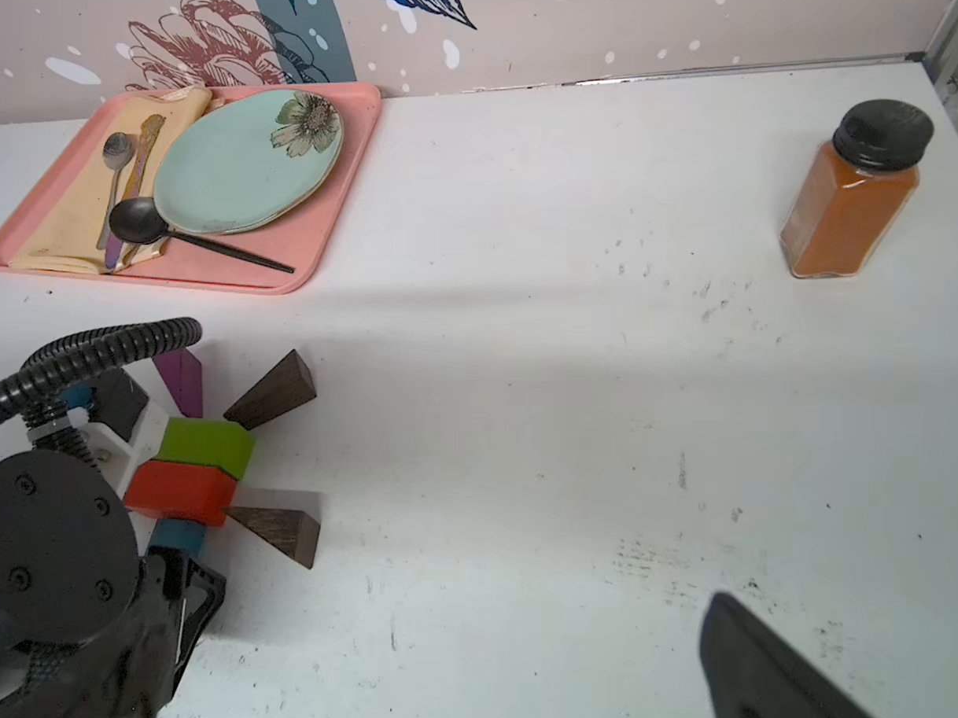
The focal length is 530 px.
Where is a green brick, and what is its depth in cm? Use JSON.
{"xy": [217, 443], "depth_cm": 35.4}
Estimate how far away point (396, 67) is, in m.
0.585
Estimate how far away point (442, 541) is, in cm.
32.3
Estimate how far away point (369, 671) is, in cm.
29.3
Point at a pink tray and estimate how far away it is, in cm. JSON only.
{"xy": [291, 240], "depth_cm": 48.2}
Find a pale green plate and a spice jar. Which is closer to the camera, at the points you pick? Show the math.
Pale green plate: at (248, 161), depth ≈ 54.7 cm
Spice jar: at (862, 178), depth ≈ 30.0 cm
Comparison: 30.0 < 54.7
Closer: spice jar
